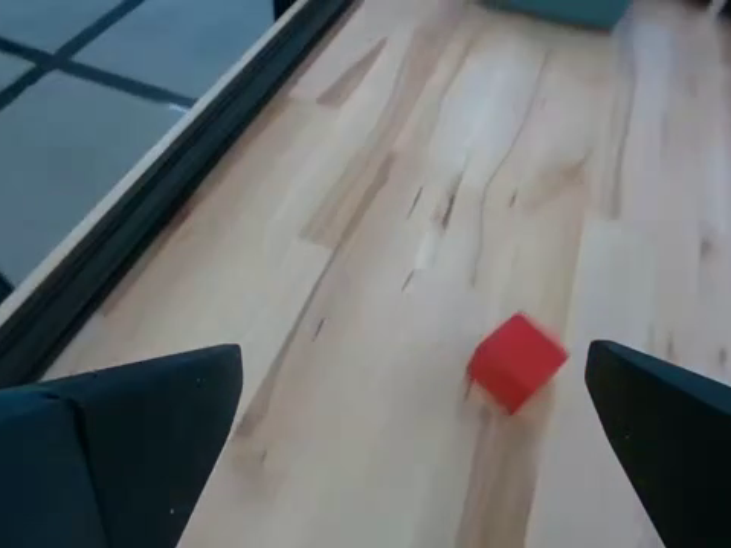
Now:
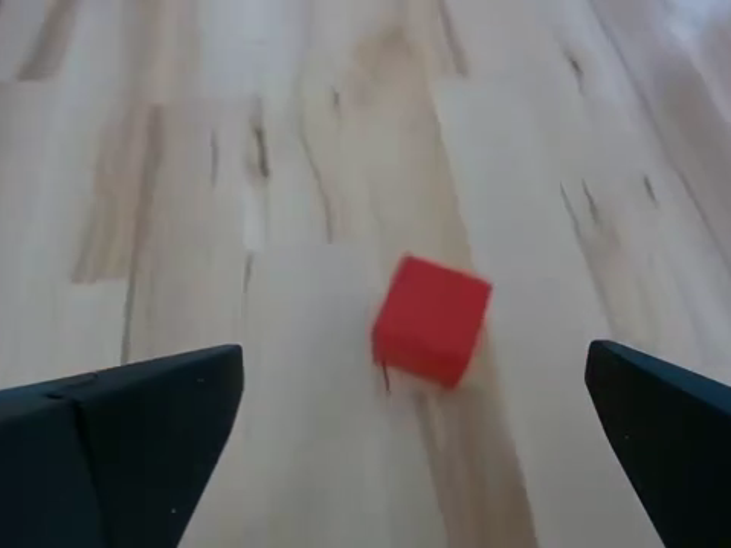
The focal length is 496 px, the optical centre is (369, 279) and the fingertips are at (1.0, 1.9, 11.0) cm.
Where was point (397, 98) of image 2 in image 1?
[556, 217]
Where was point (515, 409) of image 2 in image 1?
[550, 448]
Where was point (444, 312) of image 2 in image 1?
[529, 357]
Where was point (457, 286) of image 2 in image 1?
[544, 346]
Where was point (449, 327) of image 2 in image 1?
[528, 367]
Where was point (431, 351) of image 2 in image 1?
[509, 378]
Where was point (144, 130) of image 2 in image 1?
[380, 163]
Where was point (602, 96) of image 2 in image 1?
[718, 279]
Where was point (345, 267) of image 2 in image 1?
[472, 307]
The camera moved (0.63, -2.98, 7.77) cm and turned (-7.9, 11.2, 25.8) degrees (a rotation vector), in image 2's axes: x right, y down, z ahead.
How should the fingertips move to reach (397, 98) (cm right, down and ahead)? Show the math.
In image 1: (556, 217)
Lens distortion: small
With the camera's turn undone = (556, 217) rotated by (7.9, -11.2, -25.8) degrees = (400, 98)
Disparity in x = 400 − 397 = 3 px, too small to triangulate
Depth by eye ≈ 23.1 cm
Right of the camera = (x − centre x) × depth / focal length = (397 − 369) × 23.1 / 496 = 1.3 cm
Down from the camera = (y − centre y) × depth / focal length = (98 − 279) × 23.1 / 496 = -8.4 cm
From the fingertips = (right, down, depth) − fingertips = (1.3, -8.4, 23.1) − (1.0, 1.9, 11.0) = (0.3, -10.3, 12.1) cm
Is that point where the fingertips would close? no
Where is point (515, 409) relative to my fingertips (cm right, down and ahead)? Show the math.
In image 1: (550, 448)
Lens distortion: small
With the camera's turn undone = (550, 448) rotated by (7.9, -11.2, -25.8) degrees = (481, 303)
Disparity in y = 303 − 409 = -106 px
Pixels from centre = 303 − 279 = 24 px
Depth = (focal length × move down − pixels from centre × move ahead) / disparity = (496 × (-2.98) − 24 × 7.77) / (-106) = (-1478.08 − 186.48) / (-106) = -1664.56 / (-106) = 15.7 cm
Right of the camera = (x − centre x) × depth / focal length = (515 − 369) × 15.7 / 496 = 4.6 cm
Down from the camera = (y − centre y) × depth / focal length = (409 − 279) × 15.7 / 496 = 4.1 cm
From the fingertips = (right, down, depth) − fingertips = (4.6, 4.1, 15.7) − (1.0, 1.9, 11.0) = (3.6, 2.2, 4.7) cm
Is that point where the fingertips would close? no
